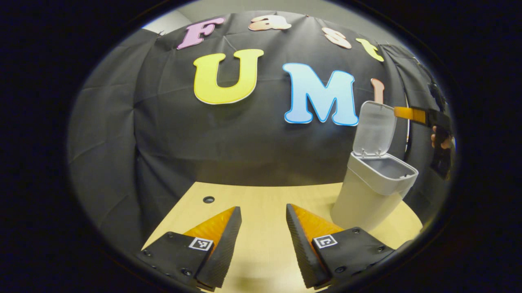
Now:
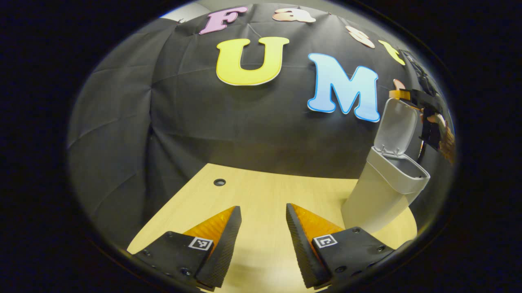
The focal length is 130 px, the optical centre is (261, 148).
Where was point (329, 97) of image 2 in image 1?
[305, 108]
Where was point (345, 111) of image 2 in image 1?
[322, 120]
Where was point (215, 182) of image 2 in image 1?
[204, 200]
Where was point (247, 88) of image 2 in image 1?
[225, 106]
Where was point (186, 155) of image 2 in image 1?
[174, 175]
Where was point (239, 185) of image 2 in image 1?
[228, 200]
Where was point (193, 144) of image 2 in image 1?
[179, 164]
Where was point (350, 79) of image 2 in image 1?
[325, 86]
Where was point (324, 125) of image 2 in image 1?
[303, 136]
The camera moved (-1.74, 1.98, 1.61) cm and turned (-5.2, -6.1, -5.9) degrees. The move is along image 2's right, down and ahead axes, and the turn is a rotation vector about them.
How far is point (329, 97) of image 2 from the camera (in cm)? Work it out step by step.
In image 1: (305, 108)
Lens distortion: too large to triangulate
Depth by eye ≈ 41.6 cm
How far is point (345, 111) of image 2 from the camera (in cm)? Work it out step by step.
In image 1: (322, 120)
Lens distortion: too large to triangulate
Depth by eye ≈ 42.5 cm
